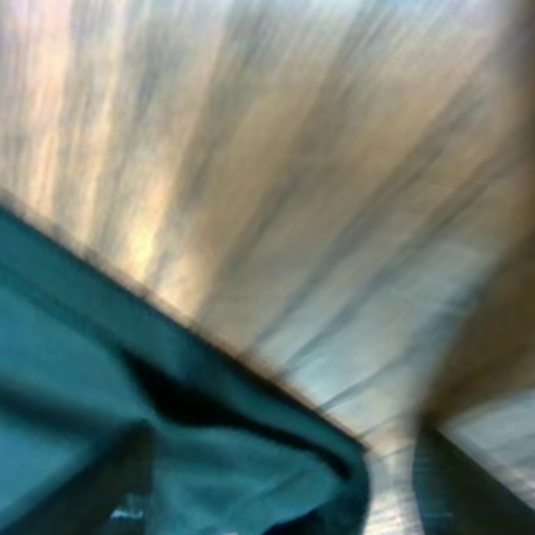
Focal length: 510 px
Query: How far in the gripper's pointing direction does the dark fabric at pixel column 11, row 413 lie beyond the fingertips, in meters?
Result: 0.047 meters
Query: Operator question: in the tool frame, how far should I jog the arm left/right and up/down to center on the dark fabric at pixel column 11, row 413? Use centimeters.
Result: 8.1 centimeters left and 3.4 centimeters down
